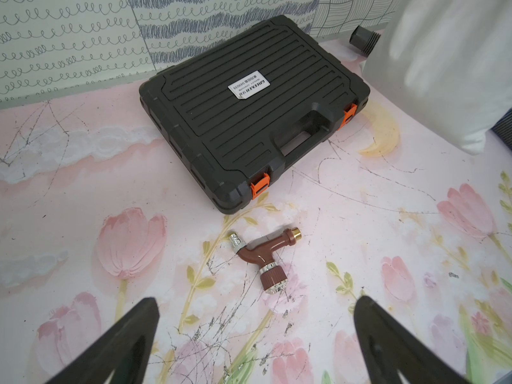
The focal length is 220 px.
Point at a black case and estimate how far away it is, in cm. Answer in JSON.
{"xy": [228, 135], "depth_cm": 35.2}
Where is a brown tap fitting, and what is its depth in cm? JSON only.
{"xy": [273, 277], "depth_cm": 31.6}
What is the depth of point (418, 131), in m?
0.49
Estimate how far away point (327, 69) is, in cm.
42.6
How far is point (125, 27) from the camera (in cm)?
42.4
